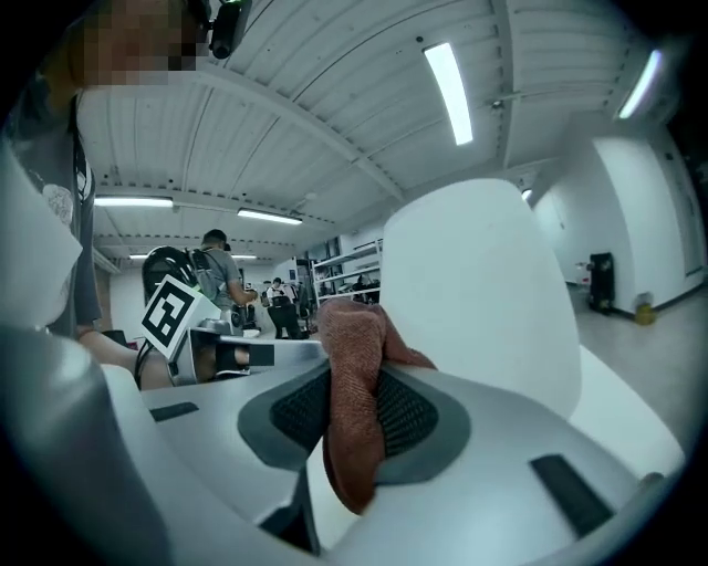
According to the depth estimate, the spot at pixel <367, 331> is 0.08 m from the camera.
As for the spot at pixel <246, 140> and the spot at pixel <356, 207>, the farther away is the spot at pixel <356, 207>.
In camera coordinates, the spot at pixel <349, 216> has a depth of 4.01 m.
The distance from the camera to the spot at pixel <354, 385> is 0.08 m.
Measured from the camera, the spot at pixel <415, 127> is 1.53 m away.
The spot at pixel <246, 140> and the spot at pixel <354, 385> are 2.46 m apart.
